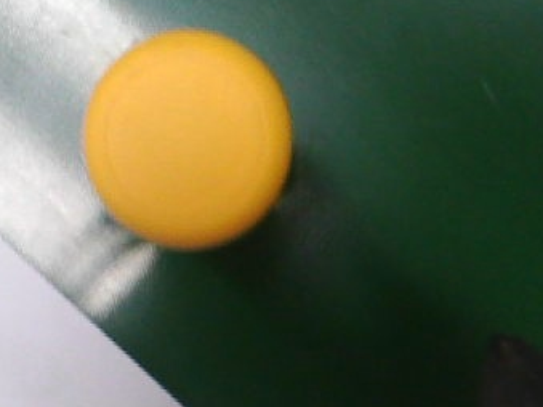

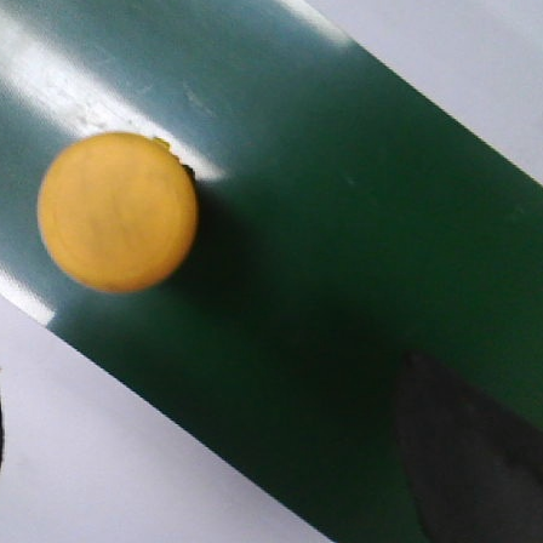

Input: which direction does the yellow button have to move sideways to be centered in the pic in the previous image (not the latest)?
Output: Right.
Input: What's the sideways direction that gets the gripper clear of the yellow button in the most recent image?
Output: Right.
